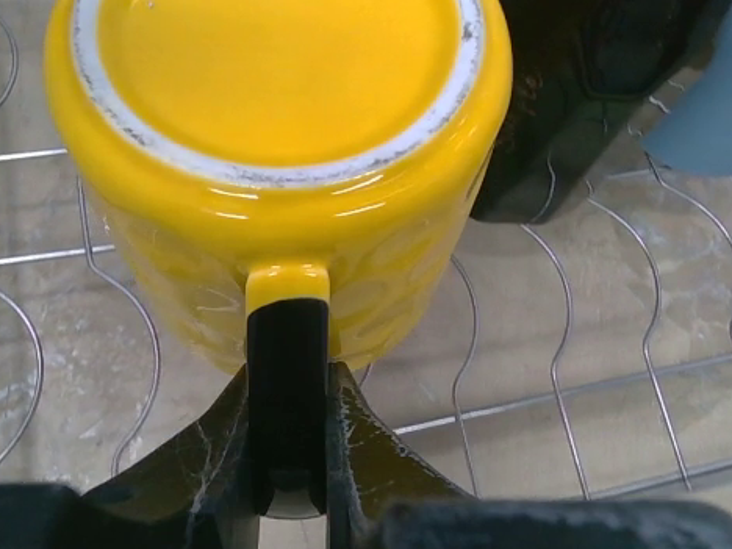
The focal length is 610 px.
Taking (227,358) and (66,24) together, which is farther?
(227,358)

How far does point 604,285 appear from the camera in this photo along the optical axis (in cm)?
29.1

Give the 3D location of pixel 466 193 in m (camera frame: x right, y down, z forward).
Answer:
(0.017, -0.014, 0.106)

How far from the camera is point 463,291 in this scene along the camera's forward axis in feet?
0.912

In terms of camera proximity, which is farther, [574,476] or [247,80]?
[574,476]

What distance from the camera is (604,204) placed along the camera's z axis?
30.7cm

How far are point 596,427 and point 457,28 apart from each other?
21.5 cm

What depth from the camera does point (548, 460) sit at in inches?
10.21

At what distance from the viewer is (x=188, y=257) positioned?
9.5 cm

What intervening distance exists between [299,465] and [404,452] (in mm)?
21

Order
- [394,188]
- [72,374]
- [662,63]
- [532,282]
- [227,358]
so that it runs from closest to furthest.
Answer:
[394,188]
[227,358]
[662,63]
[72,374]
[532,282]

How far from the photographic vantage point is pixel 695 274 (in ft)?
0.991

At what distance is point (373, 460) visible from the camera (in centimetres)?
8.7

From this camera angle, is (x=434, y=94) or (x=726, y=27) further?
(x=726, y=27)

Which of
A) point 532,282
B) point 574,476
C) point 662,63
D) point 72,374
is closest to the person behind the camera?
point 662,63

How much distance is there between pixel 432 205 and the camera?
0.317 feet

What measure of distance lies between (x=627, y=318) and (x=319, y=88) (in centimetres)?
23.5

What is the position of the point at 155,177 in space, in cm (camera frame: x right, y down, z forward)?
(-3.1, -1.4, 8.7)

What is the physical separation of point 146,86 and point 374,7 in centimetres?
4.1

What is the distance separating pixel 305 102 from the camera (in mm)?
96

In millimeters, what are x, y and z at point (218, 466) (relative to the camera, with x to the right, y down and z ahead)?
(-21, 27, 83)

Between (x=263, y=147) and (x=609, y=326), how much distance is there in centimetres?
23.5

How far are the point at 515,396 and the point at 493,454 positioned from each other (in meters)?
0.027
